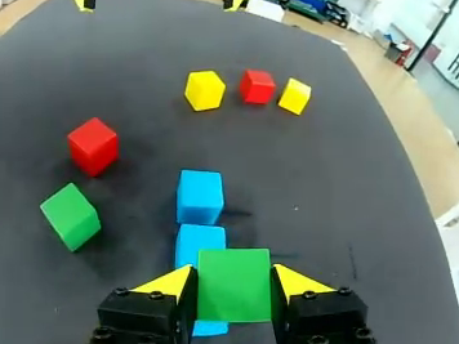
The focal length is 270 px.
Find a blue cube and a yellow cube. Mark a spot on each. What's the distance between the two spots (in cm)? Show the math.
Blue cube: pixel (201, 186), depth: about 19.5 cm
Yellow cube: pixel (204, 85), depth: about 26.9 cm
Offset in the image plane: about 9.9 cm
Depth offset = 26.9 - 19.5 = 7.4 cm
Distance = sqrt(offset in the image plane^2 + depth offset^2) = sqrt(9.9^2 + 7.4^2) = 12.4 cm
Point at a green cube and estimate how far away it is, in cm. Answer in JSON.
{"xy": [232, 276], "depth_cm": 10.0}
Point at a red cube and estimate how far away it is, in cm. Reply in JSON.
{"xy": [93, 143], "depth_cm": 18.5}
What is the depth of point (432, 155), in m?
2.091
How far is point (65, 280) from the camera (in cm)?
14.6
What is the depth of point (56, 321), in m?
0.126
